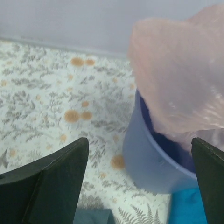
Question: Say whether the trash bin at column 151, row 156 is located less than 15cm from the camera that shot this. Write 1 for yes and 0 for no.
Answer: 0

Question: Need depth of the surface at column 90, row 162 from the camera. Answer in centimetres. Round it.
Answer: 52cm.

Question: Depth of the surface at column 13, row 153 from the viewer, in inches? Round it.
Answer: 20in.

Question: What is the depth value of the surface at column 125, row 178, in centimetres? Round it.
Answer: 51cm.

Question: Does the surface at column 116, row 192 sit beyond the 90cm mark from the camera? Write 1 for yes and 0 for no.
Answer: 0

